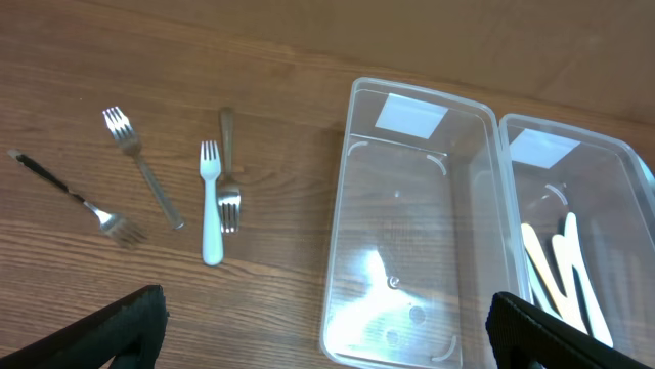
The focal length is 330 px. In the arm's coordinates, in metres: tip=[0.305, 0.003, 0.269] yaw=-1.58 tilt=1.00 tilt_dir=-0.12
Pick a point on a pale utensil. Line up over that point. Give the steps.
Pale utensil: pixel (228, 188)
Where the gripper would land: (276, 357)
Gap right in the picture: about -0.076 m
Gap up in the picture: about 0.182 m
Picture right, in the arm's axes = (cos(yaw), sin(yaw)) = (cos(-1.58), sin(-1.58)) = (-0.009, -1.000)
Picture up, in the arm's axes = (-sin(yaw), cos(yaw)) = (1.000, -0.009)
Move = gap right * picture right + gap up * picture up = -0.076 * (-0.009, -1.000) + 0.182 * (1.000, -0.009) = (0.183, 0.074) m
New position = tip + move = (0.305, 0.003) + (0.183, 0.074) = (0.488, 0.077) m
Length of the move = sqrt(0.183^2 + 0.074^2) = 0.197 m
Lined up before moving (within 0.02 m)? 0.197 >= 0.02, so no
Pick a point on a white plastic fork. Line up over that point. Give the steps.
White plastic fork: pixel (210, 159)
Where the gripper would land: (276, 357)
Gap right in the picture: about -0.104 m
Gap up in the picture: about 0.222 m
Picture right, in the arm's axes = (cos(yaw), sin(yaw)) = (cos(-1.58), sin(-1.58)) = (-0.009, -1.000)
Picture up, in the arm's axes = (-sin(yaw), cos(yaw)) = (1.000, -0.009)
Move = gap right * picture right + gap up * picture up = -0.104 * (-0.009, -1.000) + 0.222 * (1.000, -0.009) = (0.223, 0.102) m
New position = tip + move = (0.305, 0.003) + (0.223, 0.102) = (0.528, 0.105) m
Length of the move = sqrt(0.223^2 + 0.102^2) = 0.245 m
Lined up before moving (within 0.02 m)? 0.245 >= 0.02, so no
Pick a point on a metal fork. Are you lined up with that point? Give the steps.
Metal fork: pixel (117, 121)
Where the gripper would land: (276, 357)
Gap right in the picture: about -0.225 m
Gap up in the picture: about 0.260 m
Picture right, in the arm's axes = (cos(yaw), sin(yaw)) = (cos(-1.58), sin(-1.58)) = (-0.009, -1.000)
Picture up, in the arm's axes = (-sin(yaw), cos(yaw)) = (1.000, -0.009)
Move = gap right * picture right + gap up * picture up = -0.225 * (-0.009, -1.000) + 0.260 * (1.000, -0.009) = (0.262, 0.223) m
New position = tip + move = (0.305, 0.003) + (0.262, 0.223) = (0.567, 0.226) m
Length of the move = sqrt(0.262^2 + 0.223^2) = 0.344 m
Lined up (within 0.02 m)? 0.344 >= 0.02, so no
